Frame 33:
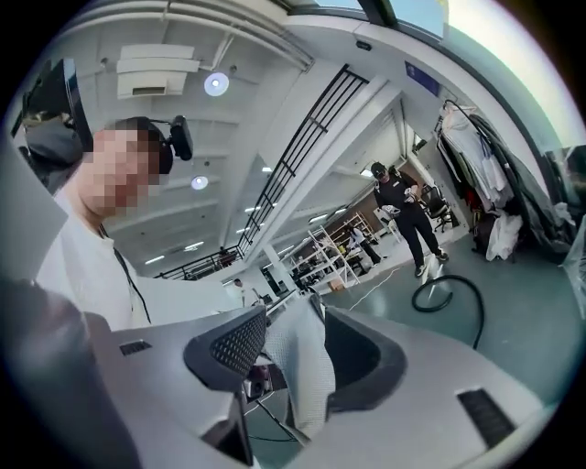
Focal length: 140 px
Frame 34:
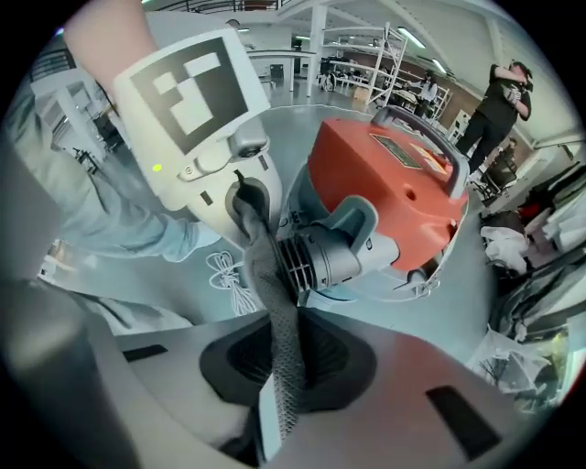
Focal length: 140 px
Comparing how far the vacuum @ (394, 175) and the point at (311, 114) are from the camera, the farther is the point at (311, 114).
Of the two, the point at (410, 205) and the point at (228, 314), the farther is the point at (228, 314).
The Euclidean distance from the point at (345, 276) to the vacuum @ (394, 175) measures 0.3 ft.
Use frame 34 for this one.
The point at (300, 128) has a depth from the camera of 3.0 ft.
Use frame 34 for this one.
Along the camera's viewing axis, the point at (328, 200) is 0.4 ft out.
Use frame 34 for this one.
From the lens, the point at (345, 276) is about 0.4 ft away.
